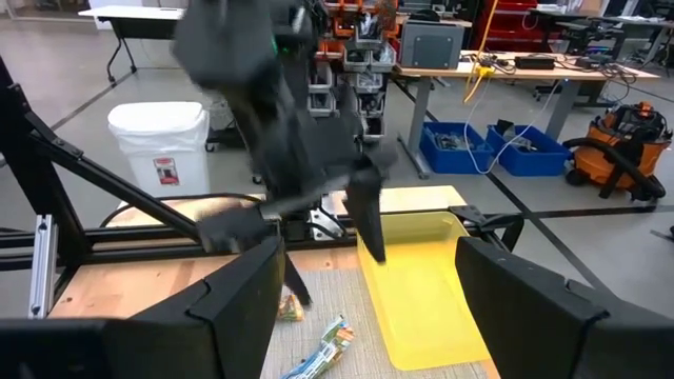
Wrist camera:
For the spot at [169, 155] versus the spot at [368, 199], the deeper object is the spot at [169, 155].
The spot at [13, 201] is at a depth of 6.8 feet.
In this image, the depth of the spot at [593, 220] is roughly 7.2 feet.
